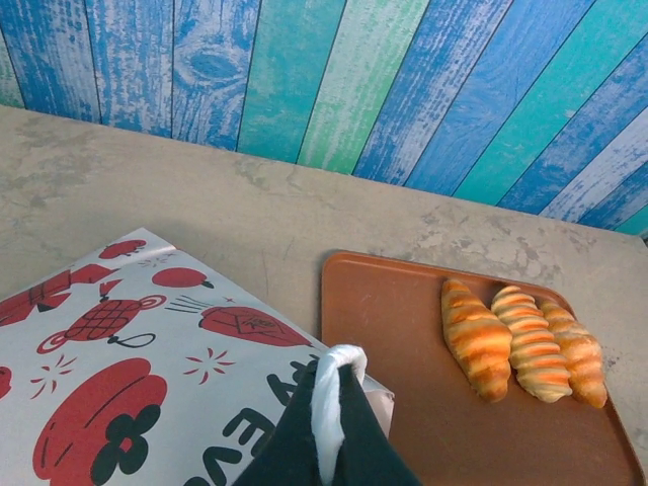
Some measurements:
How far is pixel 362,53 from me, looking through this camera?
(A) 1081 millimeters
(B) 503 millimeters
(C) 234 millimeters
B
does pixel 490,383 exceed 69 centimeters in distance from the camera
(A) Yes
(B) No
B
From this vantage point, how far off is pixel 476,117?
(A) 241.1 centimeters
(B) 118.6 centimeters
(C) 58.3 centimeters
C
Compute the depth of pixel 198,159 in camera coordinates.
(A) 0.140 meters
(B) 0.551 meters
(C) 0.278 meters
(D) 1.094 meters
B
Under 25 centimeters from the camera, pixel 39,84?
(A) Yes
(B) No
B
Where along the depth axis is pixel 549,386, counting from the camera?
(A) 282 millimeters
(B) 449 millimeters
B
